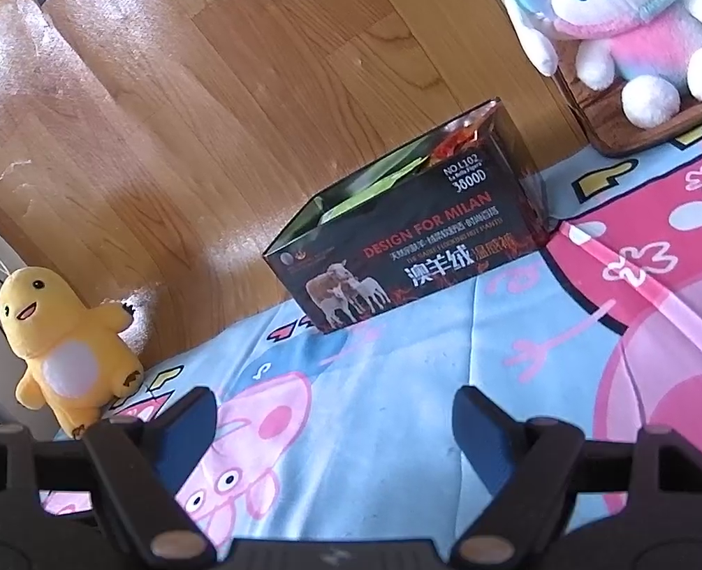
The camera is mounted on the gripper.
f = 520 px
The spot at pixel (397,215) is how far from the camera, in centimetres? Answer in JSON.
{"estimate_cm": 34.6}

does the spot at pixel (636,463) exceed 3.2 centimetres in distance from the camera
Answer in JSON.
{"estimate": true}

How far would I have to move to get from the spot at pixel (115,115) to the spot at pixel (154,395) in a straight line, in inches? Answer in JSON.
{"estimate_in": 13.1}

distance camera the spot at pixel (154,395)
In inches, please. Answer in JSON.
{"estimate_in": 21.8}

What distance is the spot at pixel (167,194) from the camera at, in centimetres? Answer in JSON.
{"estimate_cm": 60.4}

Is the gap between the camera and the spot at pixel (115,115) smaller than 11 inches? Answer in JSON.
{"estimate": false}

